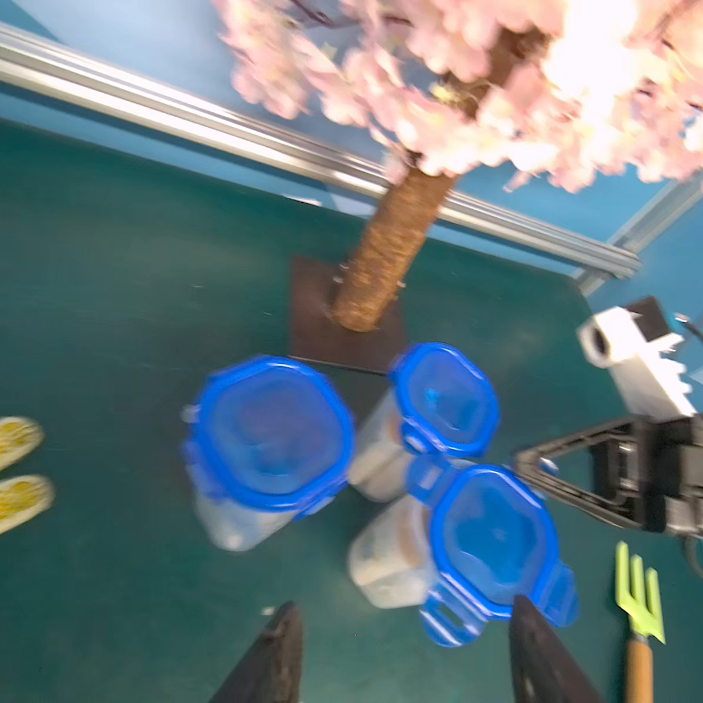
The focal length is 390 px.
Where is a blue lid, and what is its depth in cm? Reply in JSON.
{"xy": [442, 391], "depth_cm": 28.6}
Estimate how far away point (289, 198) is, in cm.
50.8
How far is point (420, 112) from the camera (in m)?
0.255
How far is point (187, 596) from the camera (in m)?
0.281
